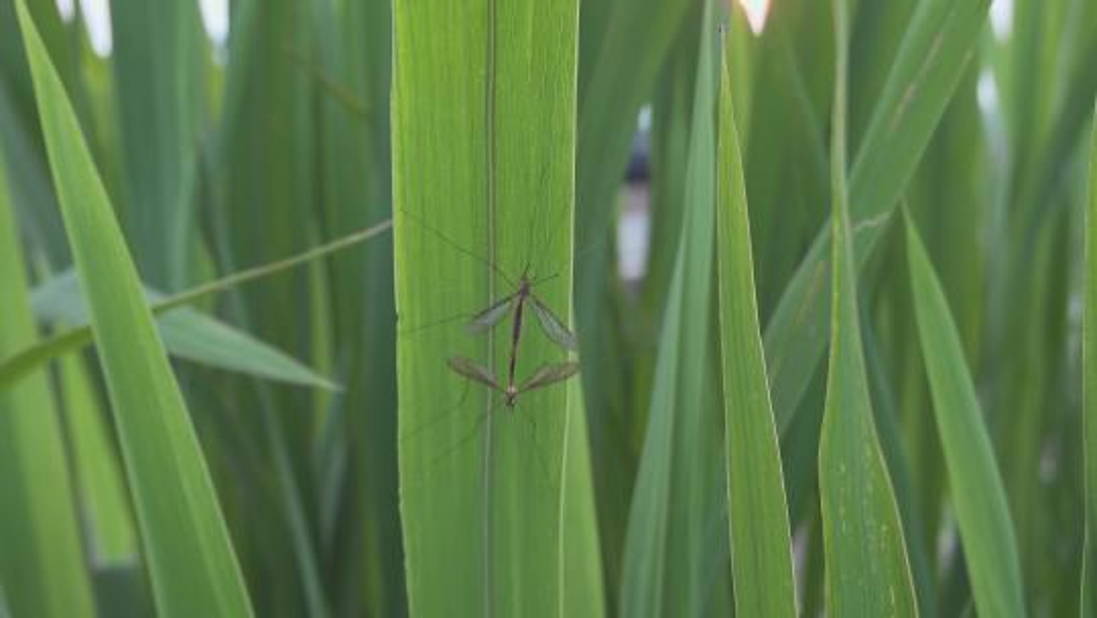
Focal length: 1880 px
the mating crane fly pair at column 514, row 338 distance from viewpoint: 32.2cm
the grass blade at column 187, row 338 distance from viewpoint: 40.9cm
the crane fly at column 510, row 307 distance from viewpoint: 32.0cm
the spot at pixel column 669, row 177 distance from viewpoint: 53.1cm
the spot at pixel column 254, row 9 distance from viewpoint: 46.9cm
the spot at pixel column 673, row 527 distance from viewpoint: 38.6cm
